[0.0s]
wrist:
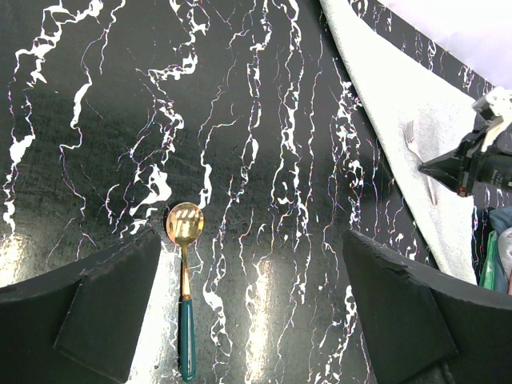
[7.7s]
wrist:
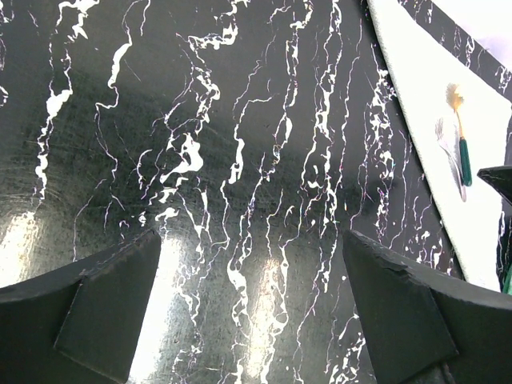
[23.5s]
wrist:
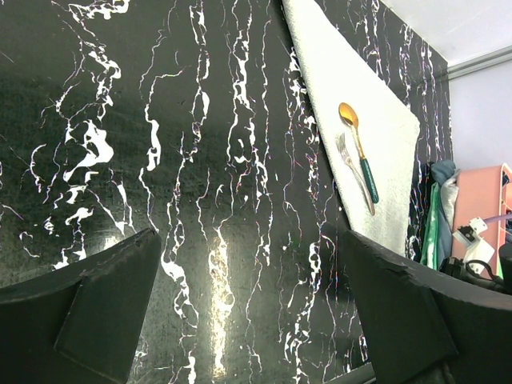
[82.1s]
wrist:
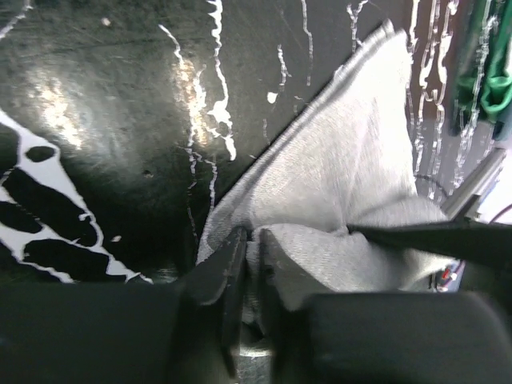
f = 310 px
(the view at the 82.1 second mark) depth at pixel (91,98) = 10cm.
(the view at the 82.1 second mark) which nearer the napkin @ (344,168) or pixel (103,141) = Pixel (103,141).
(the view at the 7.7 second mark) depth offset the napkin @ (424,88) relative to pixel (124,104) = 23cm.
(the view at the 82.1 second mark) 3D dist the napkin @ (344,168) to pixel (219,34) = 12cm.
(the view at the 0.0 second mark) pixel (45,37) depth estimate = 29cm.
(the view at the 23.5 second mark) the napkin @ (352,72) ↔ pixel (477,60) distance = 54cm.
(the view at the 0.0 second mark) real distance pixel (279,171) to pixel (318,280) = 16cm.
